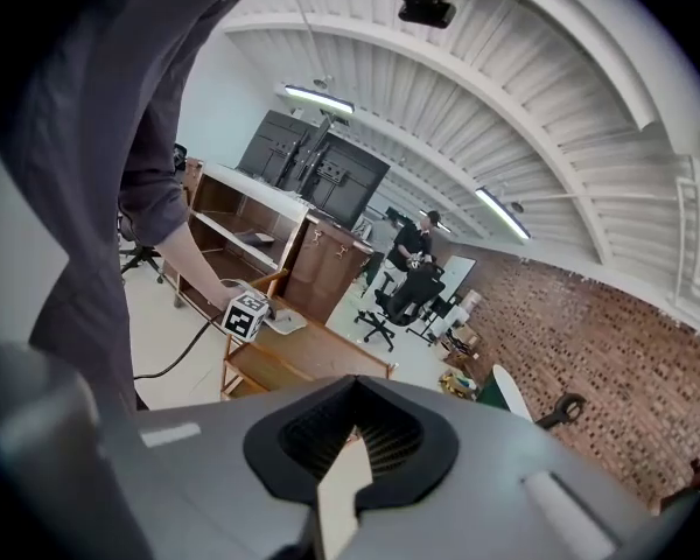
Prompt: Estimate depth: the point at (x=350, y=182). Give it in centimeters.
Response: 130

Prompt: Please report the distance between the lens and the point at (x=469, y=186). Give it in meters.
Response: 2.45

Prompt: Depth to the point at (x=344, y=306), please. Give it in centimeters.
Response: 276

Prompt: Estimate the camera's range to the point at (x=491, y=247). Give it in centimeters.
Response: 361

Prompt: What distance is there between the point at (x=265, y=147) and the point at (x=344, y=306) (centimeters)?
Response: 226

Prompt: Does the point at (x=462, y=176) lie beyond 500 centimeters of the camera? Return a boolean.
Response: False

